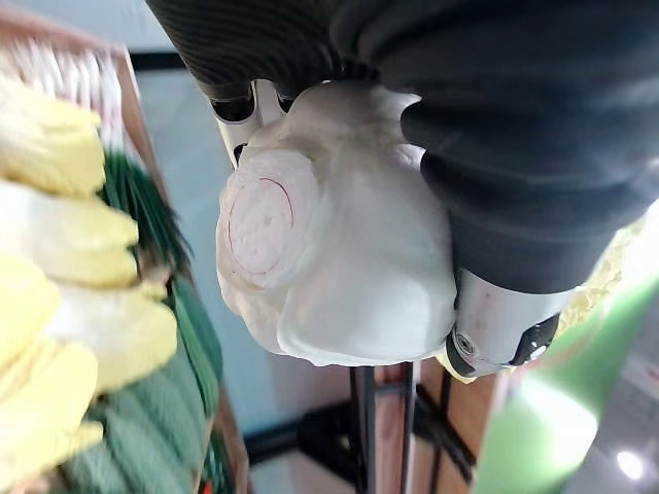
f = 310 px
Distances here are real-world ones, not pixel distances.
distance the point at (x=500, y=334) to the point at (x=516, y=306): 1.1 centimetres.
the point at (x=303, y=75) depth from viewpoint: 9.6 centimetres.
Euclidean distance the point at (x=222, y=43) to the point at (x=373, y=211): 6.1 centimetres.
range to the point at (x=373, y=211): 9.0 centimetres.
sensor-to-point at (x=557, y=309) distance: 8.2 centimetres.
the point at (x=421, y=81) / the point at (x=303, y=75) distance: 4.9 centimetres.
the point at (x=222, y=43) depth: 8.3 centimetres.
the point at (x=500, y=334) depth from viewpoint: 8.8 centimetres.
